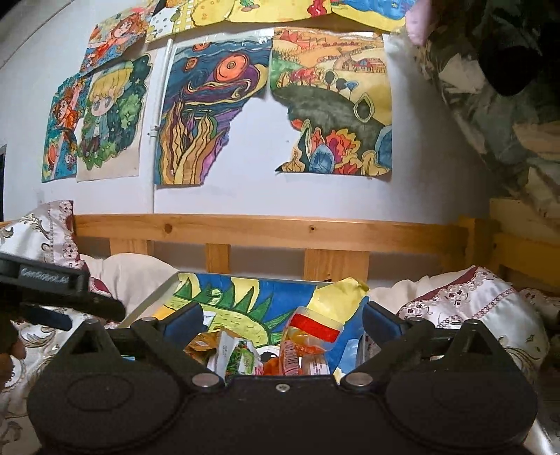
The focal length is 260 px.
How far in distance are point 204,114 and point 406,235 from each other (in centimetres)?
49.1

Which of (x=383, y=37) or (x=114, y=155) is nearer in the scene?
(x=383, y=37)

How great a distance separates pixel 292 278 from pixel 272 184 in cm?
19.3

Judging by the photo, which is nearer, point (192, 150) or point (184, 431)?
point (184, 431)

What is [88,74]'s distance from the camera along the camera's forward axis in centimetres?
53.8

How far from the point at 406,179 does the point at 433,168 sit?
71 mm

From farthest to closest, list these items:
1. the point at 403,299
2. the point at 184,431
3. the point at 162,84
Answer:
the point at 162,84
the point at 403,299
the point at 184,431

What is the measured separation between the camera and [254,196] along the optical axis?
53.7cm

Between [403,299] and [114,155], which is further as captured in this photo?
[114,155]

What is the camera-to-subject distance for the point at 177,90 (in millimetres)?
517

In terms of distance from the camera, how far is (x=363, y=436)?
0.038 metres

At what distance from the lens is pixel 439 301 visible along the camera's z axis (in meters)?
0.285

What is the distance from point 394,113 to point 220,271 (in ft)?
1.590

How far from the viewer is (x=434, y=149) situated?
1.545ft

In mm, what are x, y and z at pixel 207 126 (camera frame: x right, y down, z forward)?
(-167, -255, 523)

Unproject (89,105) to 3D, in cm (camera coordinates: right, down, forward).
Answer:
(-58.9, -41.2, 54.9)

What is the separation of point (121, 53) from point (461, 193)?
3.161 feet

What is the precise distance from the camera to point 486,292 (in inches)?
10.18

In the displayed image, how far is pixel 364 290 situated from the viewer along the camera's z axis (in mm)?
376

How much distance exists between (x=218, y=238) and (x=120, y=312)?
0.309 metres

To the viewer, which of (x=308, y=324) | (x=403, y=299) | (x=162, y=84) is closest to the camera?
(x=308, y=324)

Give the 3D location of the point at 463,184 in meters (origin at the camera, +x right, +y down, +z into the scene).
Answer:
(0.398, -0.126, 0.470)

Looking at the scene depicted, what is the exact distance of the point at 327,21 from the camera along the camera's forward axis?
0.446m
